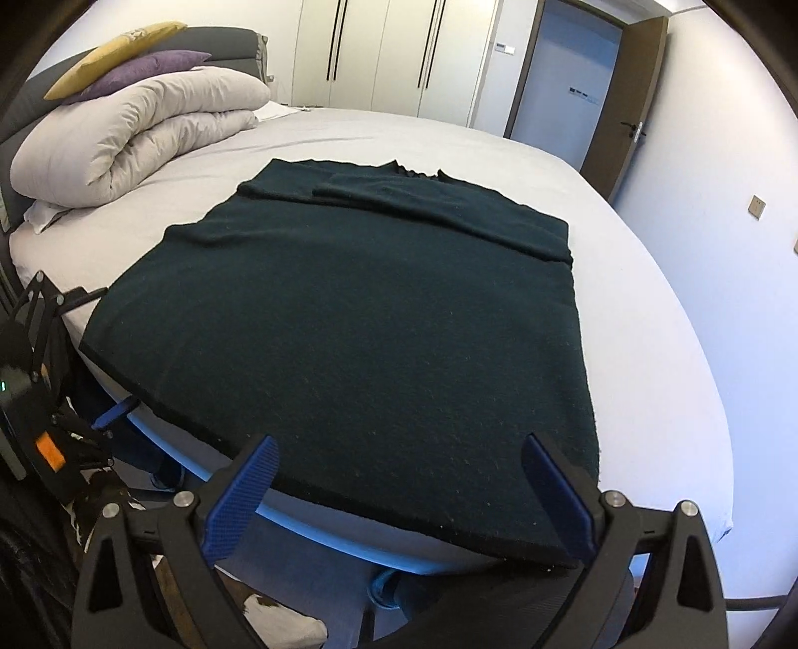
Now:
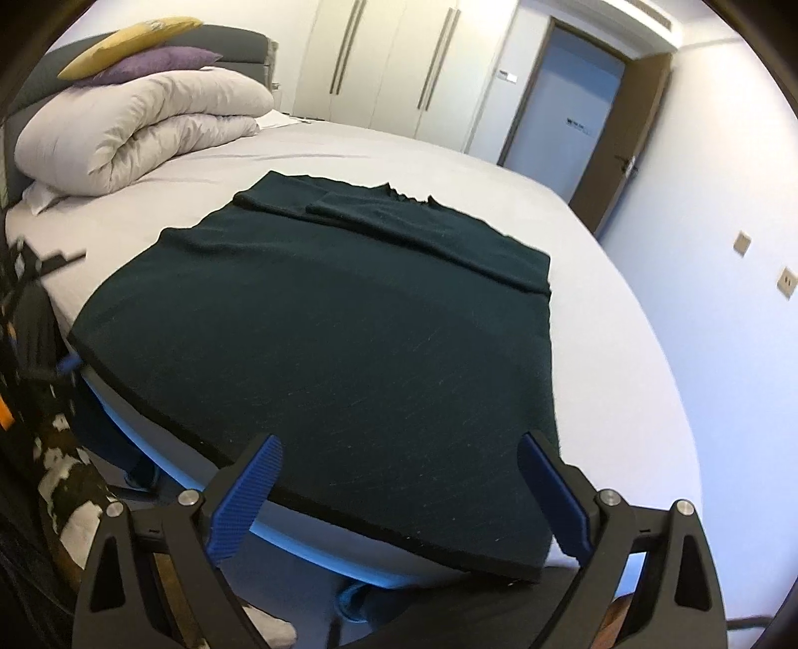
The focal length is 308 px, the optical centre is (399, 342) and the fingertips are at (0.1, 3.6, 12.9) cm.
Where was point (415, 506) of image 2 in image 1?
[447, 493]
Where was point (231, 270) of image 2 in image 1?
[238, 260]
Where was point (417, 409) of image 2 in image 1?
[441, 388]
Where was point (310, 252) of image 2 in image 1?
[320, 235]
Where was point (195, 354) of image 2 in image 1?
[205, 348]
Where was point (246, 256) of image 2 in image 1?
[252, 245]
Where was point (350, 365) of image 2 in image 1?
[366, 346]
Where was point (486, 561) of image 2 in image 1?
[522, 547]
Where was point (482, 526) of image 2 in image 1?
[517, 510]
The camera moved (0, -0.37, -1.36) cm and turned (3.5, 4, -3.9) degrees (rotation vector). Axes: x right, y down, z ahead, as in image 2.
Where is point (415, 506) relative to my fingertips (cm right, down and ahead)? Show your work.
In image 1: (447, 493)
Lens distortion: too large to triangulate
Depth by eye ≈ 15.8 cm
Right of the camera ≈ 1.0 cm
Down from the camera ≈ 9.4 cm
Offset = (right, down, depth) - fingertips = (1.0, 9.4, 15.8) - (0.1, 3.6, 12.9) = (0.9, 5.8, 2.9) cm
If I closed now, would that point be between the fingertips? no
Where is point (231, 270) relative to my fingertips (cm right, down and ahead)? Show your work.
In image 1: (238, 260)
Lens distortion: too large to triangulate
Depth by eye ≈ 27.3 cm
Right of the camera ≈ -17.0 cm
Down from the camera ≈ -7.3 cm
Offset = (right, down, depth) - fingertips = (-17.0, -7.3, 27.3) - (0.1, 3.6, 12.9) = (-17.1, -10.9, 14.4) cm
If I closed now, would that point be between the fingertips? no
